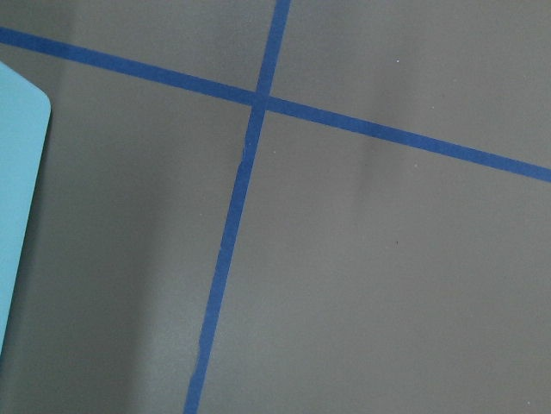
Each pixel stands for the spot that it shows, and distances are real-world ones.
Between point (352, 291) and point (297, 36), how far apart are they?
19.6 centimetres

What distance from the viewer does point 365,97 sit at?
29.9 cm

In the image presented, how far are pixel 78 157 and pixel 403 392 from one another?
0.306 meters

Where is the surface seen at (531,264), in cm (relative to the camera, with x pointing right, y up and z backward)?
(21.3, -4.9, -32.9)

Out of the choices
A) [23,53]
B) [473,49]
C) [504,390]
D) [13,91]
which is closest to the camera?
[13,91]

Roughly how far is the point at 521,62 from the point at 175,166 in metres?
0.282

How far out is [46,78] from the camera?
0.878 feet

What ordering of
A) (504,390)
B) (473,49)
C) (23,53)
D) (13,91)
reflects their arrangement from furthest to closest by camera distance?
(504,390) → (473,49) → (23,53) → (13,91)

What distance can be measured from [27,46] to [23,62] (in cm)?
1.1

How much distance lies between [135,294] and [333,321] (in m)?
0.150

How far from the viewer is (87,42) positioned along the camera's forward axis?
269 millimetres

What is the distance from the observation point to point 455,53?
306mm

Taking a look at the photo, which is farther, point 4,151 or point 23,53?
point 23,53

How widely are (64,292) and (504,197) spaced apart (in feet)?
1.129

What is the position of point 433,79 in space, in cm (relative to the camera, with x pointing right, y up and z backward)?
(12.1, 9.7, -30.5)

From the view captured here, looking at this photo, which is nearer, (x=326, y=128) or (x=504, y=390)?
(x=326, y=128)

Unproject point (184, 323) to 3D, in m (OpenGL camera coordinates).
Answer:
(-0.067, -0.087, -0.293)

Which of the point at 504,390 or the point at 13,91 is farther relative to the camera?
the point at 504,390

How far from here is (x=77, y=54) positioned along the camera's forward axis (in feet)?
0.883

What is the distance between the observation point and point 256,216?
0.967 ft

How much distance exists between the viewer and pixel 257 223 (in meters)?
0.295

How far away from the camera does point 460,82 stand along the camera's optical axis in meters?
0.308

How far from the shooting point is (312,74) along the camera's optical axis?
0.959 feet
